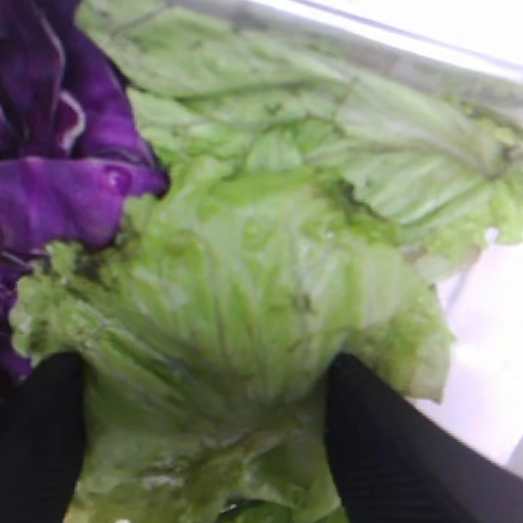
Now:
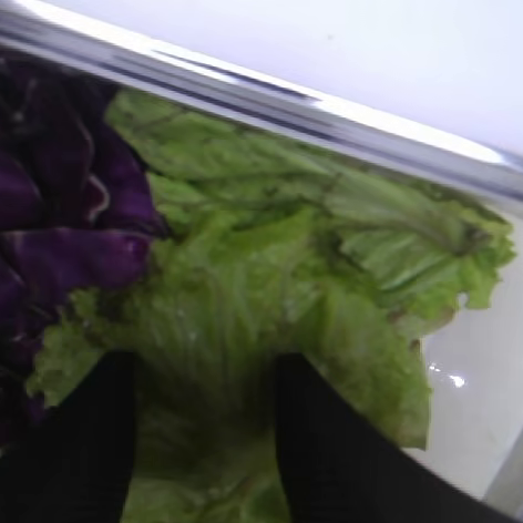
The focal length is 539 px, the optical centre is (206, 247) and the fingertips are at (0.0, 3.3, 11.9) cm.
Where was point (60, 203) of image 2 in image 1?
[29, 127]
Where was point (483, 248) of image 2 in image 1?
[519, 173]
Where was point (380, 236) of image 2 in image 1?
[401, 162]
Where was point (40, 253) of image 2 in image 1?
[10, 189]
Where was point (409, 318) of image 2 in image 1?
[429, 259]
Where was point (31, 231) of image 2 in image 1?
out of view
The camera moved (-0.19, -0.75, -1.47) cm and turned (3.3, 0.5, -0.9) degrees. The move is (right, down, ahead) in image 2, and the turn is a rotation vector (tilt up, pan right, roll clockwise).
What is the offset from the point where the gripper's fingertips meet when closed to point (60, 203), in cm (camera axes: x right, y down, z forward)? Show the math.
Same point in image 1: (29, 127)
Lens distortion: small
Without the rotation = (29, 127) rotated by (-3.3, -0.5, 0.9) degrees = (27, 156)
Shift in y = 156 − 203 = -47 px
Pixels from centre = 156 − 247 = -91 px
Depth = (focal length × move down − pixels from centre × move ahead) ÷ shift = (539 × (-0.75) − (-91) × (-1.47)) ÷ (-47) = (-404.25 − 133.77) ÷ (-47) = -538.02 ÷ (-47) = 11.4 cm
Right of the camera = (x − centre x) × depth ÷ focal length = (60 − 206) × 11.4 ÷ 539 = -3.1 cm
Down from the camera = (y − centre y) × depth ÷ focal length = (203 − 247) × 11.4 ÷ 539 = -0.9 cm
Offset = (right, down, depth) − fingertips = (-3.1, -0.9, 11.4) − (0.0, 3.3, 11.9) = (-3.1, -4.2, -0.5) cm
Is that point where the fingertips would close? no
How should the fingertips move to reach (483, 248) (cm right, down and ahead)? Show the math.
Same point in image 1: (519, 173)
Lens distortion: small
Without the rotation = (519, 173) rotated by (-3.3, -0.5, 0.9) degrees = (512, 210)
Shift in y = 210 − 248 = -38 px
Pixels from centre = 210 − 247 = -37 px
Depth = (focal length × move down − pixels from centre × move ahead) ÷ shift = (539 × (-0.75) − (-37) × (-1.47)) ÷ (-38) = (-404.25 − 54.39) ÷ (-38) = -458.64 ÷ (-38) = 12.1 cm
Right of the camera = (x − centre x) × depth ÷ focal length = (483 − 206) × 12.1 ÷ 539 = 6.2 cm
Down from the camera = (y − centre y) × depth ÷ focal length = (248 − 247) × 12.1 ÷ 539 = 0.0 cm
Offset = (right, down, depth) − fingertips = (6.2, 0.0, 12.1) − (0.0, 3.3, 11.9) = (6.2, -3.3, 0.2) cm
Is that point where the fingertips would close? no
